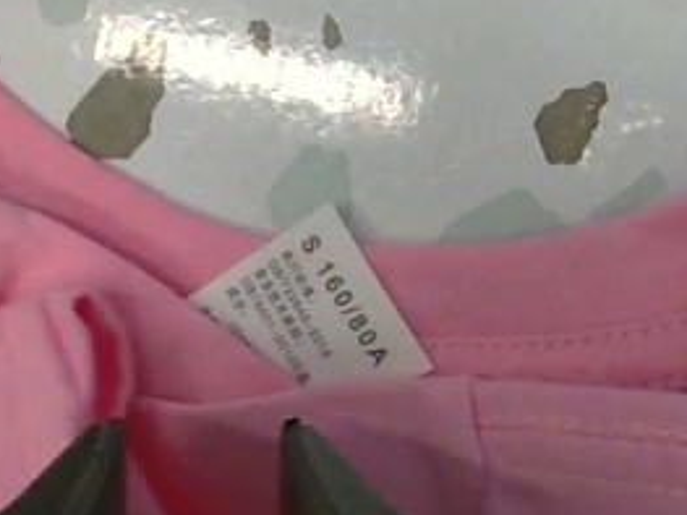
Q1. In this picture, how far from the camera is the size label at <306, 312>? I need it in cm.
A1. 16.5 cm.

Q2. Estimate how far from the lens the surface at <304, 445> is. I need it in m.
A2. 0.130 m.

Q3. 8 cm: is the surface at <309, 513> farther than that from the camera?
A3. Yes.

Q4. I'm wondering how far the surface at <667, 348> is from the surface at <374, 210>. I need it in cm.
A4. 4.7 cm.

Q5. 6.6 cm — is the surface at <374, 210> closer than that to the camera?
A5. No.

